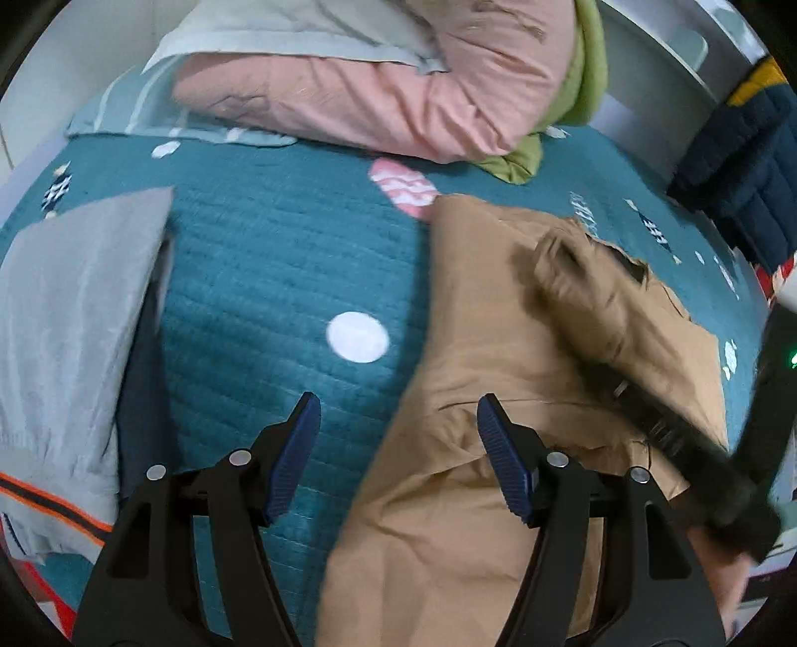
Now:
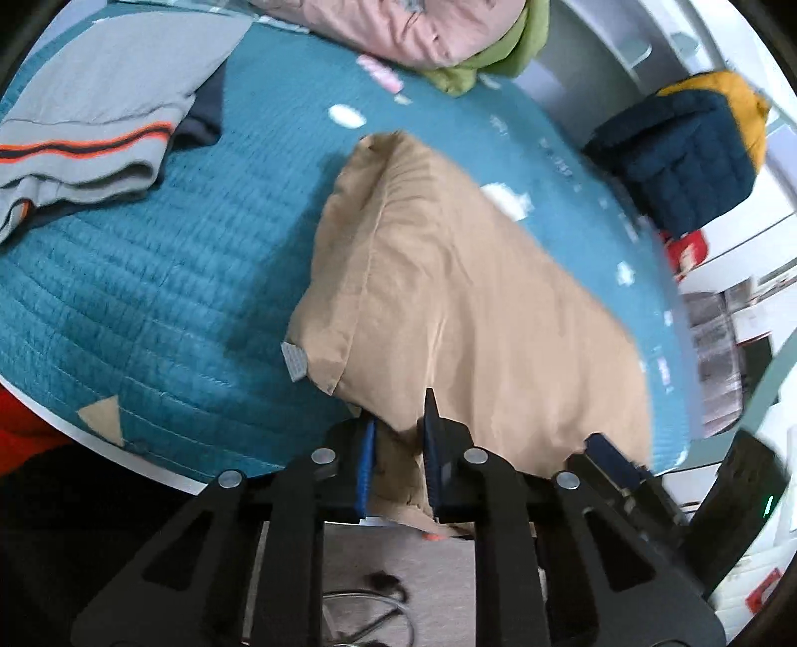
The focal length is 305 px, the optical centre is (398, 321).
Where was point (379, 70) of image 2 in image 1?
[409, 186]
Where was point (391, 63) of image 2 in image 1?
[420, 163]
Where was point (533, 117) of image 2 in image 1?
[610, 167]
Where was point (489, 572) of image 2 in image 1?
on the gripper
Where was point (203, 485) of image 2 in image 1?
out of view
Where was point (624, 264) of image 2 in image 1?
[728, 343]
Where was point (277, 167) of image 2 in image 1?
hidden
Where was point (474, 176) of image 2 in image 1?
hidden
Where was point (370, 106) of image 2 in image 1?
[396, 293]
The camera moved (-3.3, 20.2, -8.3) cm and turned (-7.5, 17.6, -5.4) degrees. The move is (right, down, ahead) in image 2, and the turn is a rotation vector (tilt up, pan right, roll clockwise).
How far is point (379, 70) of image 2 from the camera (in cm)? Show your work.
Same point in image 1: (409, 186)
Lens distortion: too large to triangulate
Depth by eye ≈ 34.7 cm
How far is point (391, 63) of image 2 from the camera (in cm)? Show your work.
Same point in image 1: (420, 163)
Lens distortion: too large to triangulate
Depth by eye ≈ 37.7 cm
